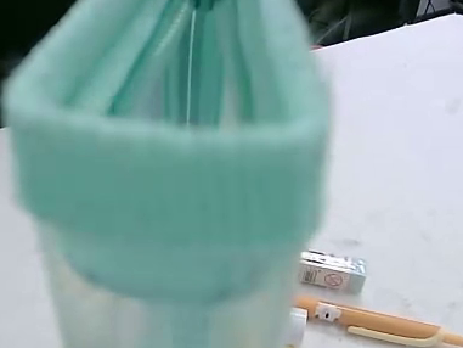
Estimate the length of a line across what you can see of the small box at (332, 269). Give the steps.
True size ~ 2.0 cm
Edges: (329, 289), (335, 255)
Size in the image = sqrt((335 - 329)**2 + (289 - 255)**2) = 35 px
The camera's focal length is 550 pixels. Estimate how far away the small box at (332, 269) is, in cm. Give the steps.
Depth = focal length * true size / size in the image = 550 * 2.0 / 35 = 31.4 cm
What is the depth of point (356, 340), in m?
0.300
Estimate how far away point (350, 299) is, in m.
0.323
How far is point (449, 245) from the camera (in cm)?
35.9
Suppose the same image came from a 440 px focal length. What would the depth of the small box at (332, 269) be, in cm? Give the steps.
Depth = focal length * true size / size in the image = 440 * 2.0 / 35 = 25.1 cm
